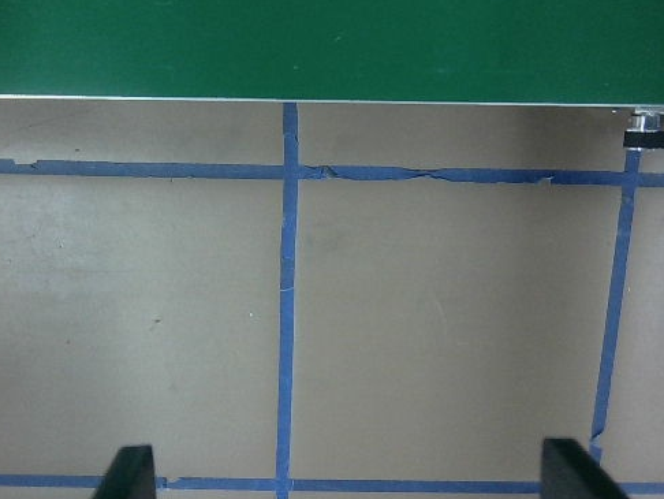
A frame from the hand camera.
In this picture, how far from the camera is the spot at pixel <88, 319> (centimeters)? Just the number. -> 45.4
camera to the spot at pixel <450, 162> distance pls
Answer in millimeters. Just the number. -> 444
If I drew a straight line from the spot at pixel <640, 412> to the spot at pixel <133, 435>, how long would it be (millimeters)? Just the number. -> 383
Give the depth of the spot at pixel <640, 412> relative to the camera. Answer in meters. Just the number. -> 0.498
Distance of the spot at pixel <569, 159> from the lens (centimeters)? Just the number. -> 44.9
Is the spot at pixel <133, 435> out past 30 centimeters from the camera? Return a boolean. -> true
